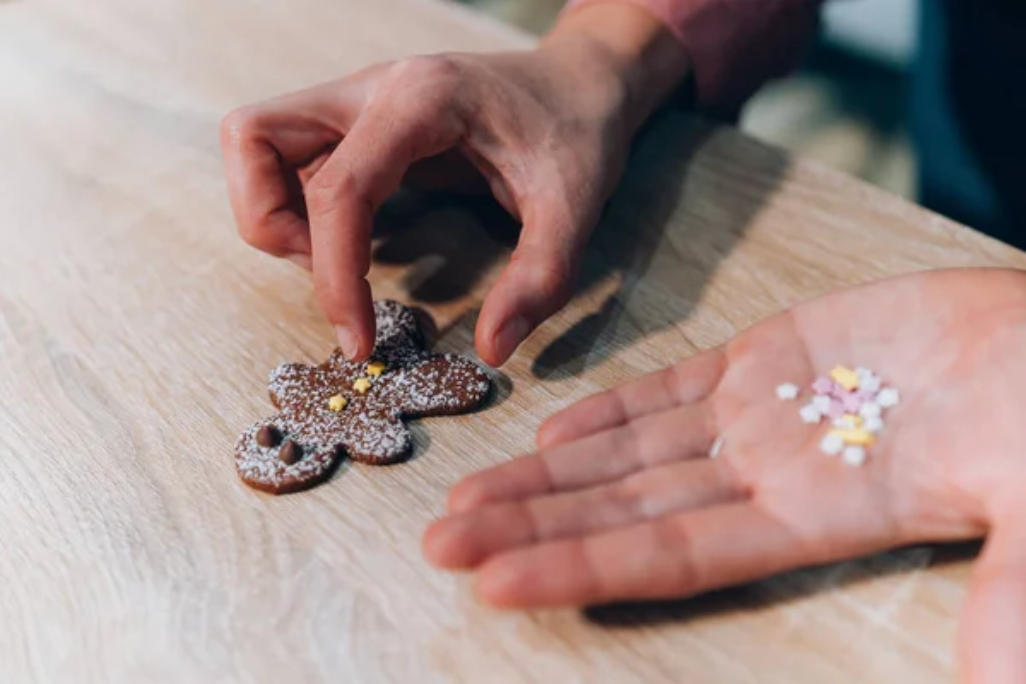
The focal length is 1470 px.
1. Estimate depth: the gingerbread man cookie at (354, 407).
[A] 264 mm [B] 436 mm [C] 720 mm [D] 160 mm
[B]
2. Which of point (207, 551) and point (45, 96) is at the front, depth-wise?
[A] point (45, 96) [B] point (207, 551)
[B]
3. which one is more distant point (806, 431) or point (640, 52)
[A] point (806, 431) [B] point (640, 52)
[B]
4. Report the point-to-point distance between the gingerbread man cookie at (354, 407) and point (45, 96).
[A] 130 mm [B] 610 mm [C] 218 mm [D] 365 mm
[C]
